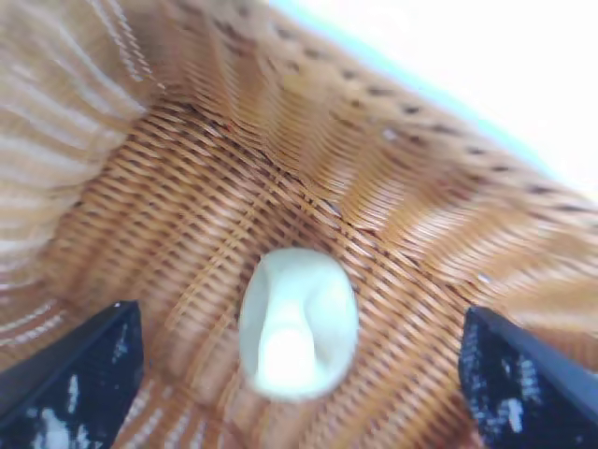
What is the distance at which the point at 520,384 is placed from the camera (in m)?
0.093

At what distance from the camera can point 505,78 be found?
0.237 m

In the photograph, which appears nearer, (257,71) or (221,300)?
(257,71)

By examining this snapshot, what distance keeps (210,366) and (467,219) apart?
12.8cm

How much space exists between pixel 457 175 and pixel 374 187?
0.127ft

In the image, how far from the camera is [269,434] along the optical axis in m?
0.215

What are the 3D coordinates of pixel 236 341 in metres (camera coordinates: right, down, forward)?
(-0.030, 0.058, 0.218)

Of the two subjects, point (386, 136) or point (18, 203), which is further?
point (18, 203)

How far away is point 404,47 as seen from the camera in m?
0.238

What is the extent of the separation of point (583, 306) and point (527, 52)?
0.129 metres

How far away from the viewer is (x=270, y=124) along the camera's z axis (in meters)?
0.195

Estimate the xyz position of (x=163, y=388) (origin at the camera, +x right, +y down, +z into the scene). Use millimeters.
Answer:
(-61, 77, 213)

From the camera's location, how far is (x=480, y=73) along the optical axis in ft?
0.777

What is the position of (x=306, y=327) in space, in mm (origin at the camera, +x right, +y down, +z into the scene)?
(2, 43, 181)

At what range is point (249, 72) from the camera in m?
0.171

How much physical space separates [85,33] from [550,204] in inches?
6.63

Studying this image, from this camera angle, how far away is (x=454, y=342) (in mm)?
217

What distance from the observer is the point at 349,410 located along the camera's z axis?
0.707ft

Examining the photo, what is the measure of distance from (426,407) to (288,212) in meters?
0.107

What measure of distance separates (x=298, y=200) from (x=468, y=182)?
0.277 ft
